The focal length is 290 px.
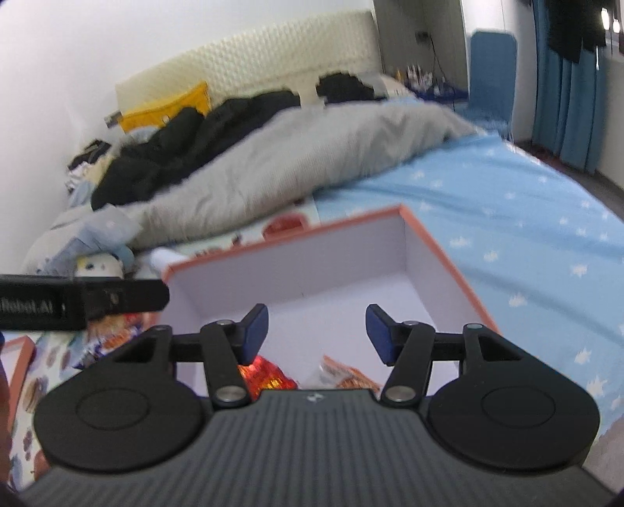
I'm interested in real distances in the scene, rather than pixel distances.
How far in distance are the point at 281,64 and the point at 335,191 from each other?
4.584 ft

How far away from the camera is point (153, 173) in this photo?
66.8 cm

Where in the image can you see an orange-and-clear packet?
[347,376]

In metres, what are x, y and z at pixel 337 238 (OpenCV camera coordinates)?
(0.028, -0.005, 0.379)

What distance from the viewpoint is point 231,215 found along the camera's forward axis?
58.5cm

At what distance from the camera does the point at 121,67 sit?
139.9 centimetres

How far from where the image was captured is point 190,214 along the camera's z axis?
0.585m

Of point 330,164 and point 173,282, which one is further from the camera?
point 330,164

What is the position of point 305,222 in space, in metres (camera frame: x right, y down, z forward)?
(-0.021, -0.039, 0.572)

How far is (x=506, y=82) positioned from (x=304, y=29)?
124.1 cm

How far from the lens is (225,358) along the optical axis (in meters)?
0.071

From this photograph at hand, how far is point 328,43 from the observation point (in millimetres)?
1535

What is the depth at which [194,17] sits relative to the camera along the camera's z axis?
133.0cm

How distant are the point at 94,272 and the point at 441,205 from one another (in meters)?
0.703

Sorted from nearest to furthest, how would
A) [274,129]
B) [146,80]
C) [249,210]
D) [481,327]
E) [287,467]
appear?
[287,467], [481,327], [249,210], [274,129], [146,80]

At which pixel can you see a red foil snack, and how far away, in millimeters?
(265, 376), 310 millimeters

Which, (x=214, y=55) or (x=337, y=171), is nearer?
(x=337, y=171)

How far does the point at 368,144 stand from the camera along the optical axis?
0.627 metres

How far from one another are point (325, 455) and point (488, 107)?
1.823m
